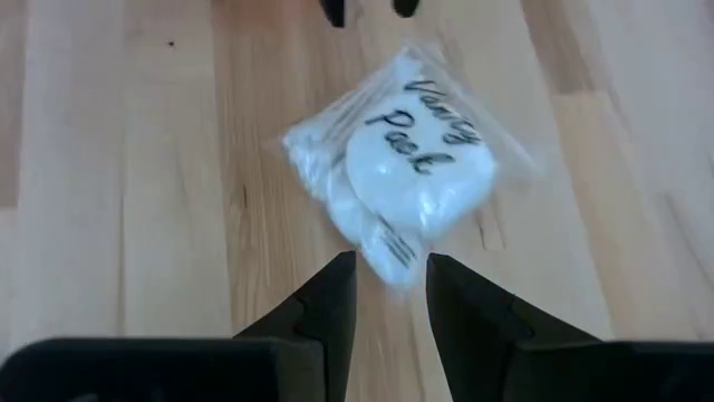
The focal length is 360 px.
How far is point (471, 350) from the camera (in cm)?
7.3
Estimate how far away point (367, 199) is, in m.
0.152
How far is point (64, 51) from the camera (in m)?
0.177
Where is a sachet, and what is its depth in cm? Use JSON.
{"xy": [402, 168], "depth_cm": 15.1}
